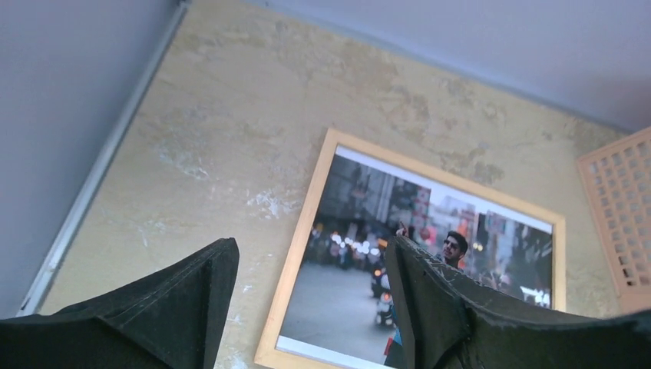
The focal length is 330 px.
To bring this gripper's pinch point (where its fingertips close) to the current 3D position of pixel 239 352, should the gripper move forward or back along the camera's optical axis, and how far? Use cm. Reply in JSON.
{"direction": "forward", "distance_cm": 25.3}

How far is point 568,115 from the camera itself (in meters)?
0.678

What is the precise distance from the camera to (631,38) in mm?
536

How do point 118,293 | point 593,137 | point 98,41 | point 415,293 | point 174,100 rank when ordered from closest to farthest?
1. point 118,293
2. point 415,293
3. point 98,41
4. point 174,100
5. point 593,137

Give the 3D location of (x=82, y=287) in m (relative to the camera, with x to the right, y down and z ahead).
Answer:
(-0.293, 0.117, 0.385)

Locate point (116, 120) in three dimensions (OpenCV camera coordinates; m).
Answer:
(-0.303, -0.095, 0.462)

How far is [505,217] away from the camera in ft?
1.812

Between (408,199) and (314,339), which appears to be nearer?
(314,339)

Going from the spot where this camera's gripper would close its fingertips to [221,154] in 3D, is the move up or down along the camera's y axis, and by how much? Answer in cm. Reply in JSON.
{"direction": "up", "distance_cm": 7.3}

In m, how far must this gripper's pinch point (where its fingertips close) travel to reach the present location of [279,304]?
0.313

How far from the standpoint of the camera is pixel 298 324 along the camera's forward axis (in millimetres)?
427

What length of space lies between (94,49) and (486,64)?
643 millimetres

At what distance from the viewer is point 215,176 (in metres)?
0.465

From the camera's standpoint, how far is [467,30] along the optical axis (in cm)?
58.0

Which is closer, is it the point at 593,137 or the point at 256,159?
the point at 256,159

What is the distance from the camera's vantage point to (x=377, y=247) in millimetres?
483

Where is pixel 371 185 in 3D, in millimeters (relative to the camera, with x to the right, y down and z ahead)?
(65, -3, 515)

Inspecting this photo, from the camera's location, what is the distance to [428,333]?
0.324 feet

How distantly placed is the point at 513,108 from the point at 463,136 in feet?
0.483

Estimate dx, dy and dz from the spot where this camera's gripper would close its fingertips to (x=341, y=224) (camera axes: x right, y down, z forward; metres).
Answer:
(0.023, 0.029, 0.334)

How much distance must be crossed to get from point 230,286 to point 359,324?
13.72 inches

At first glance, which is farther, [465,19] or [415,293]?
[465,19]

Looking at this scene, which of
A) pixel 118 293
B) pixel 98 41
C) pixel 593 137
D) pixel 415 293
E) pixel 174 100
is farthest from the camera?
pixel 593 137

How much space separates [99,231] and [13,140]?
0.438 ft

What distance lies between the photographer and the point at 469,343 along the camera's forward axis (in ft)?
0.231

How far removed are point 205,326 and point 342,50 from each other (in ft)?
1.866
